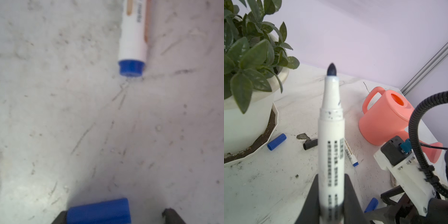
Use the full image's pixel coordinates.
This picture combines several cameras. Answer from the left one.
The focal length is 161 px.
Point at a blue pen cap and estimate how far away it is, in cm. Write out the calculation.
Location: (99, 216)
Edge pixels: (66, 222), (129, 209)
Size in the image = sqrt((129 - 66)^2 + (222 - 209)^2) = 64 px
Physical size ≈ 3.4 cm
Depth = focal length * physical size / size in the image = 161 * 3.4 / 64 = 8.6 cm
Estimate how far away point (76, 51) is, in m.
0.09
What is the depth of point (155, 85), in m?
0.09
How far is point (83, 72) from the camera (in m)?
0.09
